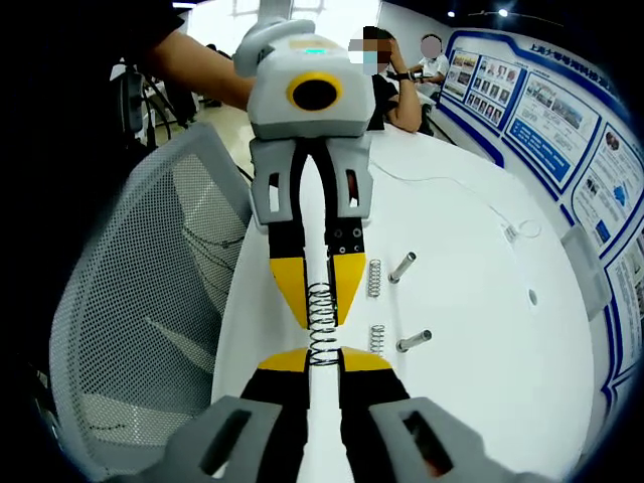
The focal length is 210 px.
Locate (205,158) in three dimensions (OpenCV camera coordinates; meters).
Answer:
(-0.170, -0.128, 0.247)

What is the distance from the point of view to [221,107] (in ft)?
9.433

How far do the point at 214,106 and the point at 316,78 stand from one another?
443.6 centimetres

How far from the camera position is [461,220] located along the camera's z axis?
0.390m

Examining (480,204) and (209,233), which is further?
(480,204)

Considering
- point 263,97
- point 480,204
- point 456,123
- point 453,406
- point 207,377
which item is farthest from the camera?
point 456,123

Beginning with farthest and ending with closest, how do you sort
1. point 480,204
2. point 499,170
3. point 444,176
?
point 499,170
point 444,176
point 480,204

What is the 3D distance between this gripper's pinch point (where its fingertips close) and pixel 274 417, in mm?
83

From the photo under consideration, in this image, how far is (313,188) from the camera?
14.85 inches

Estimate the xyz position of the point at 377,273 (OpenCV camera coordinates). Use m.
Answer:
(0.070, 0.033, 0.279)

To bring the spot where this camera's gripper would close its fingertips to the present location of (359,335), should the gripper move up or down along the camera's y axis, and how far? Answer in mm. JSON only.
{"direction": "down", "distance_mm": 40}

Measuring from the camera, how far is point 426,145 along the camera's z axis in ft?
2.021

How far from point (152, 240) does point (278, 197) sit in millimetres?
182

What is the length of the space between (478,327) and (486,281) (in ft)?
0.332

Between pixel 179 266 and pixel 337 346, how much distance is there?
21.8 cm

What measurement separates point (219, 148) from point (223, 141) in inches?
91.74

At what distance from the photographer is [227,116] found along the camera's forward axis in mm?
2568

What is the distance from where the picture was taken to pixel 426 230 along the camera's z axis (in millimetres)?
352

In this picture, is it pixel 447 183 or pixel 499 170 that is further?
pixel 499 170

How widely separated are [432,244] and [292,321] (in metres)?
0.262

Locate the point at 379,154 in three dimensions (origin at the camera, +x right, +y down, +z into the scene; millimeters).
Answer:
(141, -246, 502)

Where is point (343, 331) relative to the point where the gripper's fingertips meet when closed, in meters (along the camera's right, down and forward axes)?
(0.017, 0.034, 0.108)

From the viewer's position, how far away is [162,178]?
7.50 inches

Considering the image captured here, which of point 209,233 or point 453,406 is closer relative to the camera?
point 453,406

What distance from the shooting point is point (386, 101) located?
57.0cm

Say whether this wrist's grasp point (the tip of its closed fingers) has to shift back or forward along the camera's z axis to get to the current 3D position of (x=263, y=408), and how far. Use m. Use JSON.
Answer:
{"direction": "back", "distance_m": 0.076}

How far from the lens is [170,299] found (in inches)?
8.02
